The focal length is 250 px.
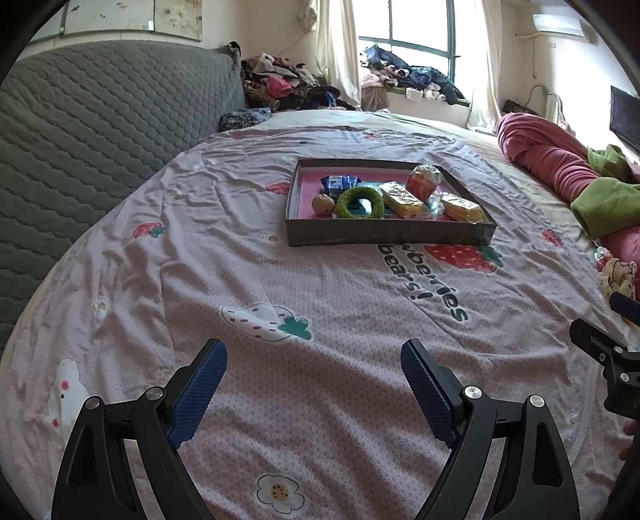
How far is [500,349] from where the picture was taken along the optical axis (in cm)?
16.8

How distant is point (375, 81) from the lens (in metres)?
1.952

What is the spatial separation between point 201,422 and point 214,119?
4.088 ft

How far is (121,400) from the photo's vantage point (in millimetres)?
141

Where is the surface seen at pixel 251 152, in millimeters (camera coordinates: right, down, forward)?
(-172, -322, 584)

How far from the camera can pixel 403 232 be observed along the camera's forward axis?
295 millimetres

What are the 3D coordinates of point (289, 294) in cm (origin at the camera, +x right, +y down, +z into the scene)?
(-2.5, 1.9, 23.5)

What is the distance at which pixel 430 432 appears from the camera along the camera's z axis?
0.128 meters

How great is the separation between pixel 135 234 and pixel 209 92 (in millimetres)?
1030

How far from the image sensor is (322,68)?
181.7 centimetres

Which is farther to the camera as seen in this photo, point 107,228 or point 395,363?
point 107,228

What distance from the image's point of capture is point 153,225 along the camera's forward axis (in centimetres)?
33.9

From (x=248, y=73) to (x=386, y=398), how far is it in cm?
209.8

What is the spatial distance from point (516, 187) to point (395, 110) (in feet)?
7.857

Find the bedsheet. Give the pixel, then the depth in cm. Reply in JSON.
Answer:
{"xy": [280, 303], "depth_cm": 22.5}

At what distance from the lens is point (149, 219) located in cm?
35.4

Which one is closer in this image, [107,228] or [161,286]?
[161,286]

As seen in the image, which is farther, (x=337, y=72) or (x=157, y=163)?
(x=337, y=72)
